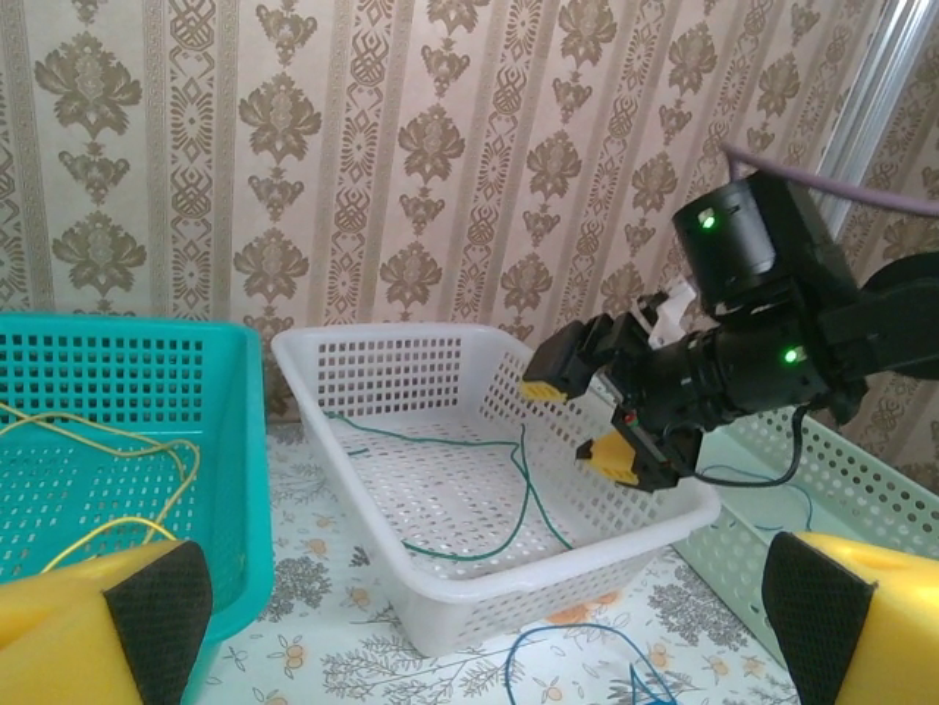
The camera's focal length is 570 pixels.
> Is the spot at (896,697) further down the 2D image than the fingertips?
yes
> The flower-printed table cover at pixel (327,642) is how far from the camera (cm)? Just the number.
37.1
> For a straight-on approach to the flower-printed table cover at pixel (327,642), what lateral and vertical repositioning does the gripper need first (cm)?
left by 9.8, down by 26.0
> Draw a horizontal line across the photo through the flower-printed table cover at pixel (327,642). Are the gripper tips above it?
yes
